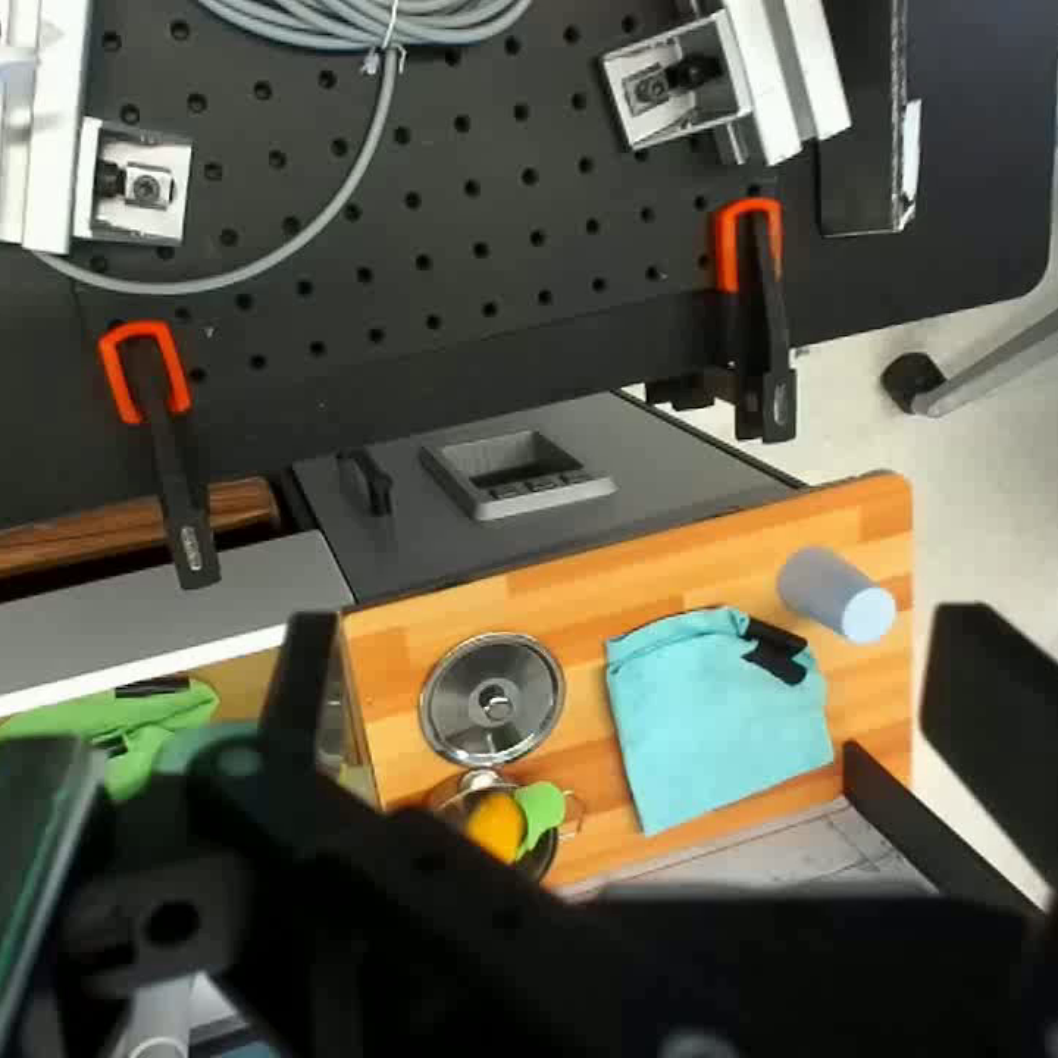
### To reach the blue towel seen at 722,729 from the image centre, should the gripper move away from or towards the image's left edge?
away from

### Which way, right or left, is the correct direction to pan the camera to centre the blue towel seen at 722,729?
right

